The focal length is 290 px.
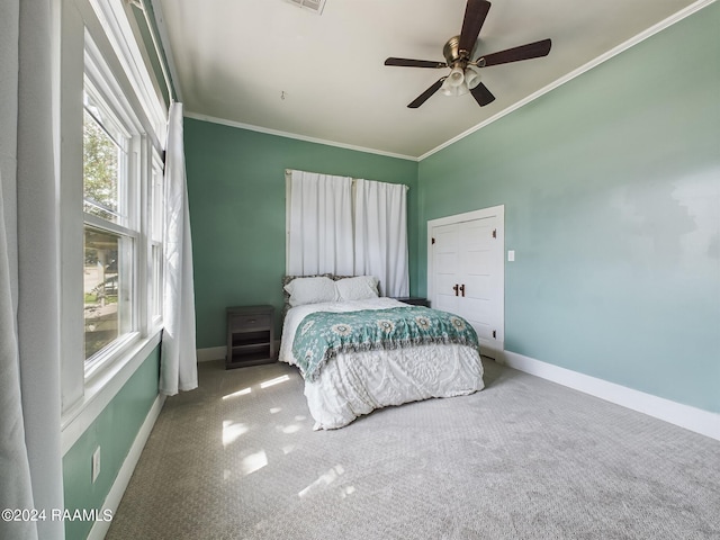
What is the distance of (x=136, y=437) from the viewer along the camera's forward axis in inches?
64.3

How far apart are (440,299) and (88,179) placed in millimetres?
3904

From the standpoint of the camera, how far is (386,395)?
223cm

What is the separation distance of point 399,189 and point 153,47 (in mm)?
3206

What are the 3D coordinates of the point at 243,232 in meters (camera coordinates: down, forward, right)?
(-0.47, 3.62, -1.46)

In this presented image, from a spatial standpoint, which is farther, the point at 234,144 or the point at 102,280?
the point at 234,144

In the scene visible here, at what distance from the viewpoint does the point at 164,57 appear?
7.48ft

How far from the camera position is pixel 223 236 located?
3527mm

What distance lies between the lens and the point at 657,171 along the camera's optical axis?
7.03 feet

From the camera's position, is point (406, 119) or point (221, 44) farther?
point (406, 119)

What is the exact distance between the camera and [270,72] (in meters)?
2.65

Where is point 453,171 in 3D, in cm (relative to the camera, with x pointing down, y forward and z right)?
(-136, 399, 130)

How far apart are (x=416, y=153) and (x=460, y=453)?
13.3 feet

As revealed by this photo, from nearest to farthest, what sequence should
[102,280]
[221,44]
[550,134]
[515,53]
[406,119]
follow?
1. [102,280]
2. [515,53]
3. [221,44]
4. [550,134]
5. [406,119]

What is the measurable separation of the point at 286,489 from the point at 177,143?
2.43 metres

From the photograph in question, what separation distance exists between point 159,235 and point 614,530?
326cm

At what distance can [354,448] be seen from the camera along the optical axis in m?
1.76

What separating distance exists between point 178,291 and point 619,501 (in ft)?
9.35

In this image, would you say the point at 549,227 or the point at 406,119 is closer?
the point at 549,227

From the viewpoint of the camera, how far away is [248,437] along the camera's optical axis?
1.88 meters

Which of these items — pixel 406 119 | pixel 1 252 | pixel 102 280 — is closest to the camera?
pixel 1 252

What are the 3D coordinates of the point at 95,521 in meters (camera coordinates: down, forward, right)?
(0.96, 1.10, -1.01)

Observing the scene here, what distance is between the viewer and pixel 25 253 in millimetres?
564
